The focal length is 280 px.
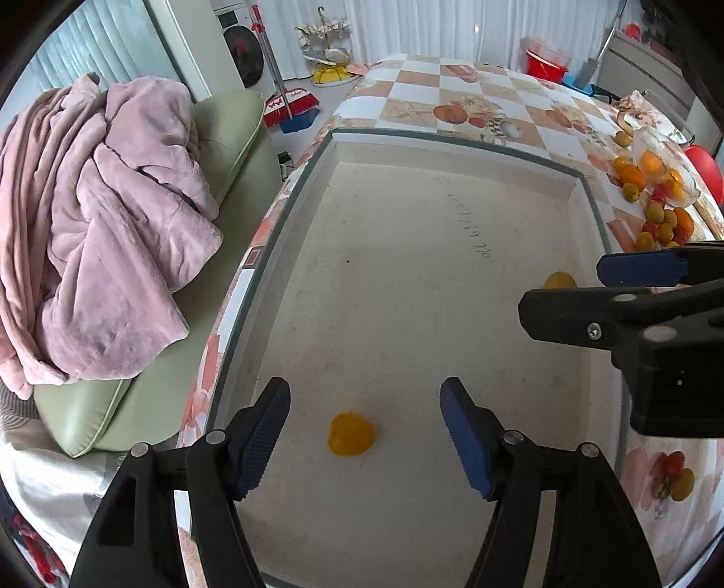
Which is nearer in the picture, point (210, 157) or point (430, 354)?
point (430, 354)

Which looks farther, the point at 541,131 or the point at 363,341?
the point at 541,131

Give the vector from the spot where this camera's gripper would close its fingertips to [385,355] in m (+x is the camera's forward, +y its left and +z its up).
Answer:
(0.018, -0.011, 0.010)

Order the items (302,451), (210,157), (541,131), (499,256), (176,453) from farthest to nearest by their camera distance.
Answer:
(210,157) > (541,131) > (499,256) > (302,451) > (176,453)

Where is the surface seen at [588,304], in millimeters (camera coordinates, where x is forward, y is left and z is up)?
(64, -67, 1)

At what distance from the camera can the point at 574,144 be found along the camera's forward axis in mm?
225

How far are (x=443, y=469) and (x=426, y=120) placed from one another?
31.9cm

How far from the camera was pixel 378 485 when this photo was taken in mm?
123

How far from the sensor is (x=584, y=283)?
5.96 inches

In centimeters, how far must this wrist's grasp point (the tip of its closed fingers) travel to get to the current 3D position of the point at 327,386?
2.6

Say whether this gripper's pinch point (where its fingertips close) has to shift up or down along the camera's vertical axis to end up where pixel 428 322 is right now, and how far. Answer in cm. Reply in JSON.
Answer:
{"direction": "up", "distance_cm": 2.7}

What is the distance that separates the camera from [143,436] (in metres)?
0.422

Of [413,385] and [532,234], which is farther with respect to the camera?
[532,234]

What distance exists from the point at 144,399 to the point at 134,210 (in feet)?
1.205

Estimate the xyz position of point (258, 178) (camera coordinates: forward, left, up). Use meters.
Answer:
(0.656, 0.286, 0.352)

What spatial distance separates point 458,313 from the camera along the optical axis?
15.4 centimetres

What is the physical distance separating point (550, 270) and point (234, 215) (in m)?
0.666

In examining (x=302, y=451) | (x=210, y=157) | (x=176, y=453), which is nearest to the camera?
(x=176, y=453)

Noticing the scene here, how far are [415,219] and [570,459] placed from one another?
167 mm

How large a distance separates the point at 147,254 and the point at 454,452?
1.450 feet

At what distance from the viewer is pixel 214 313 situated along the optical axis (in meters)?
0.601

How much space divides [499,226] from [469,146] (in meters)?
0.067

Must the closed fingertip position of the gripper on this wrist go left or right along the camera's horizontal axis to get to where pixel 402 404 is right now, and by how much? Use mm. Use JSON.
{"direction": "right", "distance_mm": 20}

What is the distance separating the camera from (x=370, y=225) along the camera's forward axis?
185 mm

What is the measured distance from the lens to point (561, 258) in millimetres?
162

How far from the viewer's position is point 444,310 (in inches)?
6.11

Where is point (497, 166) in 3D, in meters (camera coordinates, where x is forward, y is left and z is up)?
(0.182, -0.105, 0.113)
